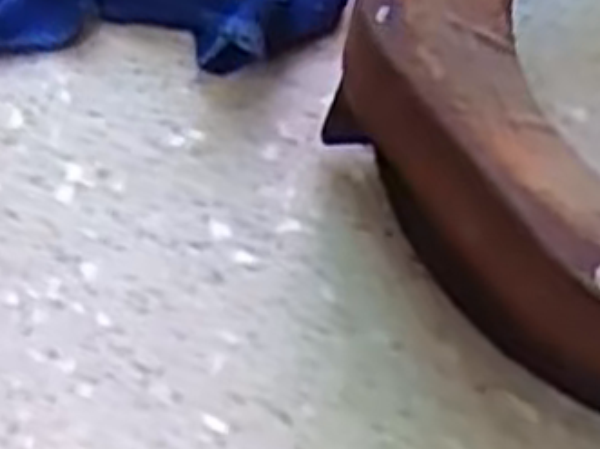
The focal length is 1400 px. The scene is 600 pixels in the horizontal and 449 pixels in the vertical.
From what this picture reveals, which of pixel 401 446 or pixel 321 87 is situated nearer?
pixel 401 446

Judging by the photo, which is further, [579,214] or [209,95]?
[209,95]

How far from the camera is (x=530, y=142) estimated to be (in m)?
0.39

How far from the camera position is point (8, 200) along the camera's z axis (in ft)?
1.44

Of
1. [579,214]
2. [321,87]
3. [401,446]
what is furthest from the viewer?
[321,87]

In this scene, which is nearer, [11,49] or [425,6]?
[425,6]

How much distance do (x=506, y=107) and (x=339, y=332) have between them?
0.09m

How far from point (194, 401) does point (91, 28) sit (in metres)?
0.14

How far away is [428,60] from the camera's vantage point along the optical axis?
14.74 inches

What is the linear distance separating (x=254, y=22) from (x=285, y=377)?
0.366 ft

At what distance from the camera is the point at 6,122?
45.0 cm

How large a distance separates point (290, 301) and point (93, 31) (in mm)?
116

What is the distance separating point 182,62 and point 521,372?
14.6 cm

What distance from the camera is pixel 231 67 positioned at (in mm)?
454

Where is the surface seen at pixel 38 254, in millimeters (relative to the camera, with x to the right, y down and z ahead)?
(-81, 10, 430)

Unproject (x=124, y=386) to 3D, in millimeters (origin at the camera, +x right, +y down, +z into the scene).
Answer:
(-52, 48, 412)

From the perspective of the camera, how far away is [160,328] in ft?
1.39

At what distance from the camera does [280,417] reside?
1.350 feet

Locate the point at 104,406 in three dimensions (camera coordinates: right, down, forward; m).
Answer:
(-0.057, 0.053, 0.409)

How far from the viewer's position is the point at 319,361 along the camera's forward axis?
42.0 cm

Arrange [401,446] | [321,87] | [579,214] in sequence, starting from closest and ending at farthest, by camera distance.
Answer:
[579,214] < [401,446] < [321,87]

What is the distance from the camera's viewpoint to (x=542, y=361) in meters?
0.42

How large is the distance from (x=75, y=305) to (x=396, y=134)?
0.12 metres
